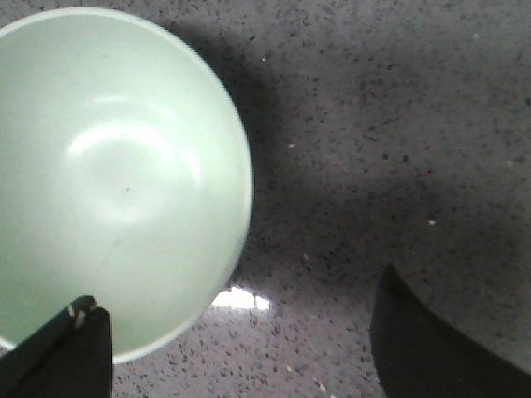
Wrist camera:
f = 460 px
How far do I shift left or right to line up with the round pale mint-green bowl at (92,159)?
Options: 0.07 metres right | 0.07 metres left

0.07 metres left

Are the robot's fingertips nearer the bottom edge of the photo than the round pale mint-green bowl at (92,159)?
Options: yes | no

yes

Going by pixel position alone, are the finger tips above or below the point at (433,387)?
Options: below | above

above

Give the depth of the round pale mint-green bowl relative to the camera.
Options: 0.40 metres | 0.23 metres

0.23 metres

